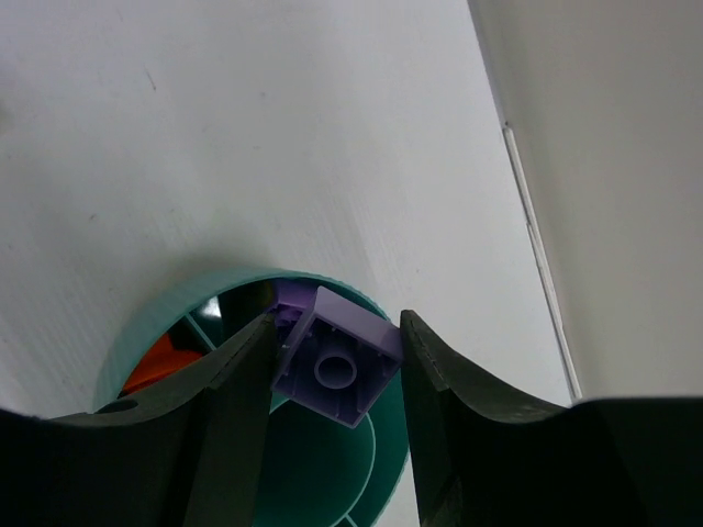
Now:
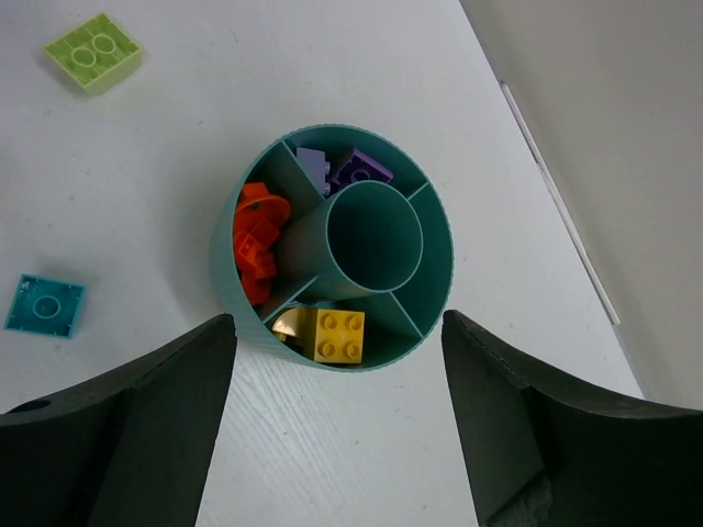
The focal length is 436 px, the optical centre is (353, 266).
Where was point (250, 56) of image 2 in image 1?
[174, 112]
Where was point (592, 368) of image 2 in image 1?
hidden
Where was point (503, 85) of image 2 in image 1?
[507, 129]
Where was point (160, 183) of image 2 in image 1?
[27, 313]
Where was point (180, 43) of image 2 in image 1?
[63, 96]
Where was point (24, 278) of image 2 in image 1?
out of view
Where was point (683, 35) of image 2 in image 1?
out of view
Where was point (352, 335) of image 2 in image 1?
out of view
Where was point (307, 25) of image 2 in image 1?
[262, 61]
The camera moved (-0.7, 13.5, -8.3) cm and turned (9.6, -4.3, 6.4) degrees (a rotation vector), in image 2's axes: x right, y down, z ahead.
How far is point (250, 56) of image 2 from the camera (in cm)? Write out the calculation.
Same point in image 1: (174, 112)
Lens distortion: small
With the camera's turn undone = (174, 112) rotated by (-9.6, 4.3, -6.4) degrees = (206, 211)
Disparity in y = 211 - 56 = 155 px
Pixels from centre = 211 - 266 = -55 px
Depth = (focal length * move down - pixels from centre * move ahead) / disparity = (436 * 13.5 - (-55) * (-8.3)) / 155 = (5886 - 456.5) / 155 = 5429.5 / 155 = 35.0 cm
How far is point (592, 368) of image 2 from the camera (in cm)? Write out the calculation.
Same point in image 1: hidden, so can't triangulate
Depth ≈ 48.9 cm
